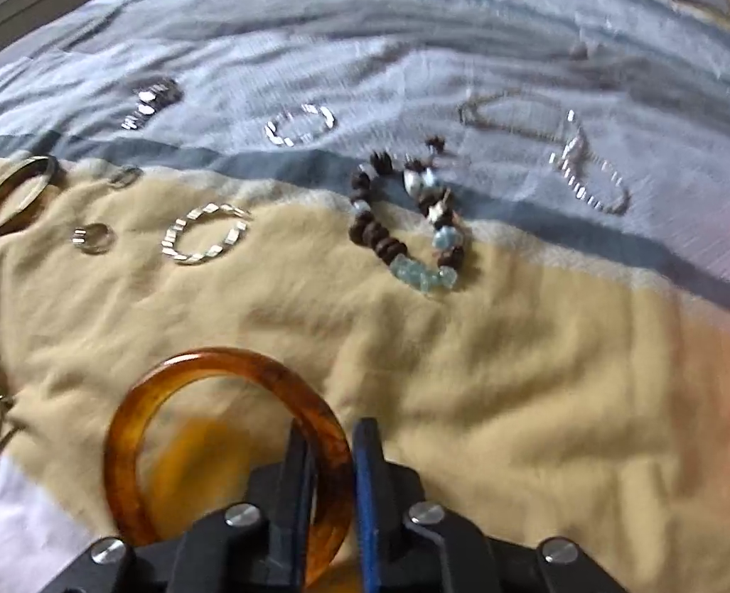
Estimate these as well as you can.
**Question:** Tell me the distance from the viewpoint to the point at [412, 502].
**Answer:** 8.1 centimeters

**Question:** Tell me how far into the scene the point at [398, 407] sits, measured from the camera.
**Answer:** 13.6 centimeters

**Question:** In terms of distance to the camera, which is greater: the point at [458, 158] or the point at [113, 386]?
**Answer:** The point at [458, 158]

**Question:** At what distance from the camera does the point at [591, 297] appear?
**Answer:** 16.2 centimeters

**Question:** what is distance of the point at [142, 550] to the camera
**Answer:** 6.3 centimeters

